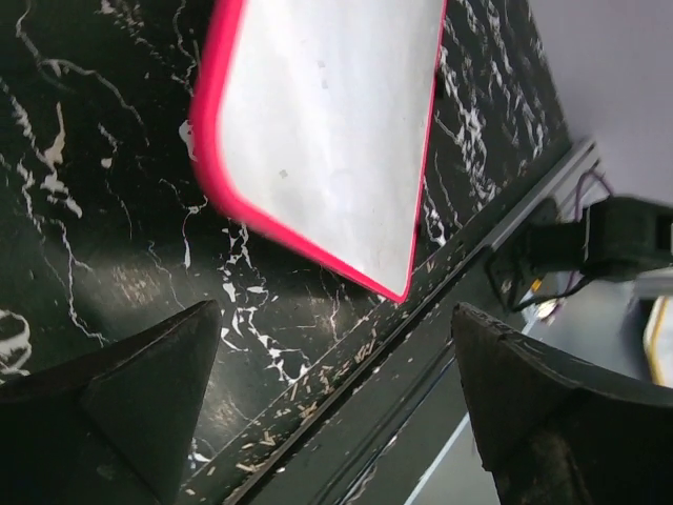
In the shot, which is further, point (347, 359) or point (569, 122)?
point (569, 122)

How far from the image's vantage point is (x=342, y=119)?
0.194m

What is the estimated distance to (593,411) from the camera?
0.065 m

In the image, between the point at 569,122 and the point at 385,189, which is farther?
the point at 569,122

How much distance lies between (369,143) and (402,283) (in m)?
0.140

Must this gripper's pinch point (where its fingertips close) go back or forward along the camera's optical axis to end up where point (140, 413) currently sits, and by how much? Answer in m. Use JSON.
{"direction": "back", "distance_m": 0.057}

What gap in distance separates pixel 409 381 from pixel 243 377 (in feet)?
0.556

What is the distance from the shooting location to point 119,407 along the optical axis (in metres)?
0.083

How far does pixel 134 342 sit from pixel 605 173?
825 mm

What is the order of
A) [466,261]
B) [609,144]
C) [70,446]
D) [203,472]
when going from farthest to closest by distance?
[609,144] → [466,261] → [203,472] → [70,446]

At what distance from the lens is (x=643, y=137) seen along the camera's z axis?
653 millimetres

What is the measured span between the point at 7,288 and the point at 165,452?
0.170m

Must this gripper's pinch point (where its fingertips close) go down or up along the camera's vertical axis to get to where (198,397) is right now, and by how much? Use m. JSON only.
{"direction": "down", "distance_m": 0.025}

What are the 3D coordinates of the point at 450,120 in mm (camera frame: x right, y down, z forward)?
(126, -152, 456)

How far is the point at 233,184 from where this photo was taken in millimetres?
123

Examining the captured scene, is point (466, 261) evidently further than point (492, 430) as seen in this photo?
Yes

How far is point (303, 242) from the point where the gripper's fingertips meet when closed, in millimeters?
34

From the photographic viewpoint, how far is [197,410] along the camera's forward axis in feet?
0.419

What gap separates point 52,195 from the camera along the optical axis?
0.743ft

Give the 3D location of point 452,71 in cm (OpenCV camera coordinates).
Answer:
(13.1, -21.2, 46.5)

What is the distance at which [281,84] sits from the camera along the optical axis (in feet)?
0.469

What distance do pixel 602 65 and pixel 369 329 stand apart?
0.590m

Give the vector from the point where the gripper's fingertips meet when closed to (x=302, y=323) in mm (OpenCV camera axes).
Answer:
(-26, 33, 171)

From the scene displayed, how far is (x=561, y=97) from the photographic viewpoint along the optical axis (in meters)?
0.679

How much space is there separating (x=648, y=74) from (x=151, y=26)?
0.685 m

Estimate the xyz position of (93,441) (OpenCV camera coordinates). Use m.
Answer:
(-0.045, 0.034, 0.074)

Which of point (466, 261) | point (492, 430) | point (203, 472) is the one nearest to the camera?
point (492, 430)
